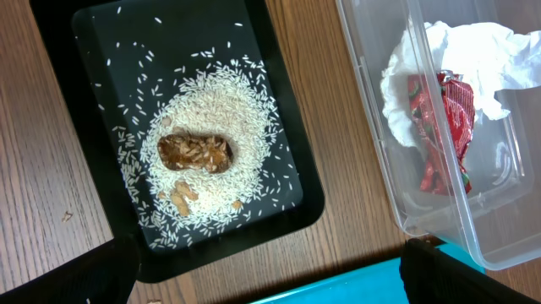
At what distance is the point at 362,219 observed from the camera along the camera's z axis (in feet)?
1.021

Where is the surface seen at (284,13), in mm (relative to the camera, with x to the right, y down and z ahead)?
(14, -150, 292)

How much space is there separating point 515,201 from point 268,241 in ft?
0.996

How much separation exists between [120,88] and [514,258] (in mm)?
376

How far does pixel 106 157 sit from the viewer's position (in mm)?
252

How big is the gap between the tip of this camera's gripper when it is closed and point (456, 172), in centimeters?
18.6

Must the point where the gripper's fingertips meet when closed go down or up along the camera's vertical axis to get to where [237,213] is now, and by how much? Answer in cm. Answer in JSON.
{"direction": "down", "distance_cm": 2.8}

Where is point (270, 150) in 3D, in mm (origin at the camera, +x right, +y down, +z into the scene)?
(-1, -2, 288)

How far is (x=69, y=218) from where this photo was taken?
0.258 metres

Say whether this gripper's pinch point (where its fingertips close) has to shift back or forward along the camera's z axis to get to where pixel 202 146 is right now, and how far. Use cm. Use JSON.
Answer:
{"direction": "forward", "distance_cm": 16.7}

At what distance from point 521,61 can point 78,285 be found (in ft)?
1.340

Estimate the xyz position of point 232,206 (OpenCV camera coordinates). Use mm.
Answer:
(-40, 55, 282)

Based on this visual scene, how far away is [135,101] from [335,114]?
0.206m

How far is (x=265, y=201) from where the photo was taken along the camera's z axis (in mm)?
288

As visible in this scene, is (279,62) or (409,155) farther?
(409,155)

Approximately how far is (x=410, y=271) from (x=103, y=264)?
0.309 feet

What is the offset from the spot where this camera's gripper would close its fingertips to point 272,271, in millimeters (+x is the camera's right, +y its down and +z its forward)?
(3, 94, 199)

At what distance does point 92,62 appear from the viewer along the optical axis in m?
0.258

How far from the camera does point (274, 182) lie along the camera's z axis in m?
0.290

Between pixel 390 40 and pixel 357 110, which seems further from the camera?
pixel 357 110

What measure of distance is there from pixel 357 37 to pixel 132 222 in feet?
0.984

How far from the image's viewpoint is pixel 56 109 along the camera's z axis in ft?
0.834

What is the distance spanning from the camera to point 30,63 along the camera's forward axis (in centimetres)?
25.0

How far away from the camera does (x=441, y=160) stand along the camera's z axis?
8.90 inches

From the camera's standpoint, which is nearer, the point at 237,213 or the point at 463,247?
the point at 463,247
